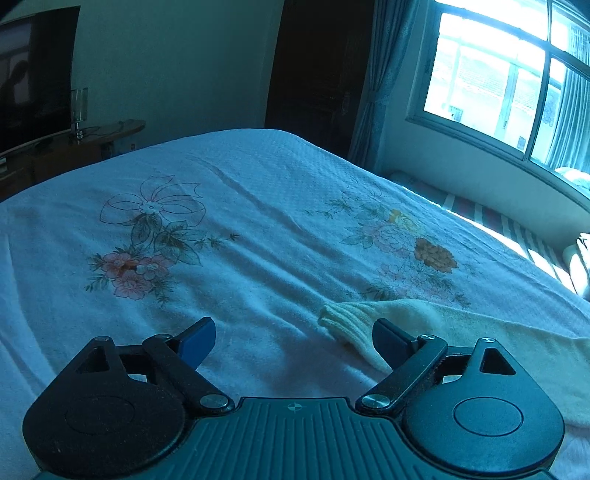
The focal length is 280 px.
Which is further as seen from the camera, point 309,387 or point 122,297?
point 122,297

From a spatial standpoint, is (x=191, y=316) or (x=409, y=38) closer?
(x=191, y=316)

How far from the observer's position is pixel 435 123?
149.5 cm

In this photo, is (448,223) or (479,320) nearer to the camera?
(479,320)

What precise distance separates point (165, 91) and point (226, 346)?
191.0 cm

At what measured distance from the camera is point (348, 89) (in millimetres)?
1660

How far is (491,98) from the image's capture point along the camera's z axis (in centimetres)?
125.2

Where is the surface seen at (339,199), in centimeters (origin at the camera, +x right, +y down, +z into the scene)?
(5.8, -7.6, 36.1)

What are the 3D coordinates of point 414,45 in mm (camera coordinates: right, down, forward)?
(765, -1361, 1273)

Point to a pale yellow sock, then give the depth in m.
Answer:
[461, 325], 0.202 m

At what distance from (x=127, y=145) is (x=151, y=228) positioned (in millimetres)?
1572

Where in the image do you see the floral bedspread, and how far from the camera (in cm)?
(258, 240), 27.4 cm

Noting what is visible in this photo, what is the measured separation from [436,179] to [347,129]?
2.335 ft

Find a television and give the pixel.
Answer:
[33, 74]

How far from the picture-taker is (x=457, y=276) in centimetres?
25.5

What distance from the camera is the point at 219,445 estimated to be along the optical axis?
0.159 feet

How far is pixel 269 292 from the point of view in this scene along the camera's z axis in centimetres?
22.5

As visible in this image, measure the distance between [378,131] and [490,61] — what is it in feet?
3.316

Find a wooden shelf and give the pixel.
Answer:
[92, 137]

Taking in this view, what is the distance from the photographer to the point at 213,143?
423 millimetres

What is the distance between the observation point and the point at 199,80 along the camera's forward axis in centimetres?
159.6
